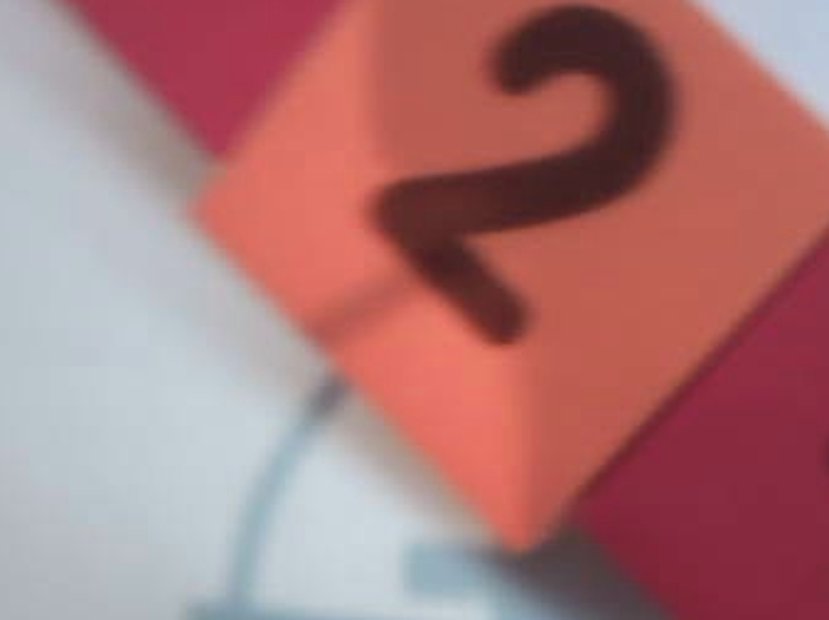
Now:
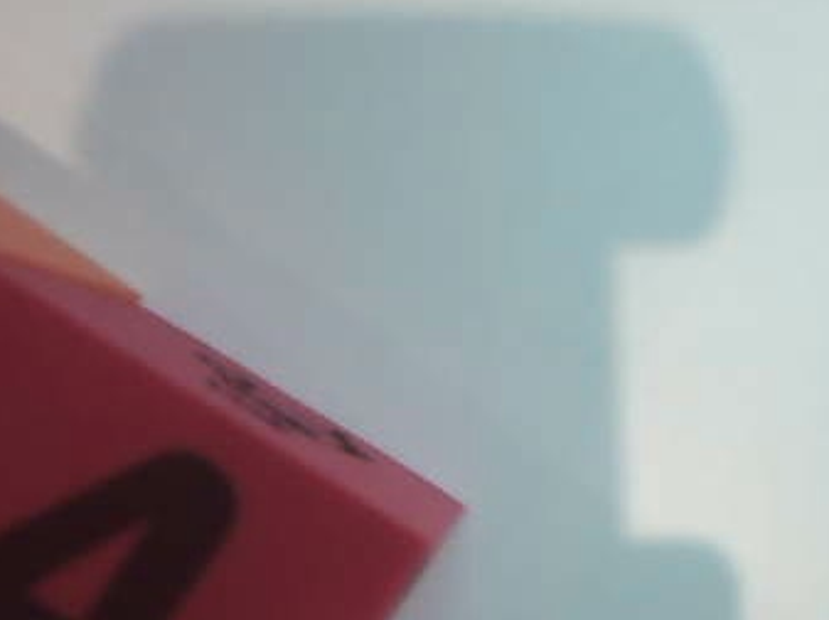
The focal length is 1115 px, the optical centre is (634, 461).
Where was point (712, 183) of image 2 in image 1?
out of view
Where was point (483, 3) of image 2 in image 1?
out of view
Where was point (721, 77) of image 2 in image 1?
out of view
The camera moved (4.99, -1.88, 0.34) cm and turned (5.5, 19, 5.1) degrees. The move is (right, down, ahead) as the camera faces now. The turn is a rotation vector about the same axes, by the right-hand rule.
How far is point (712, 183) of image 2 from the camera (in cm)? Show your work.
Match in image 1: out of view, so can't triangulate
Depth by eye ≈ 15.4 cm
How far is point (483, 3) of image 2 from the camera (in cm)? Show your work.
Match in image 1: out of view, so can't triangulate
Depth by eye ≈ 15.0 cm
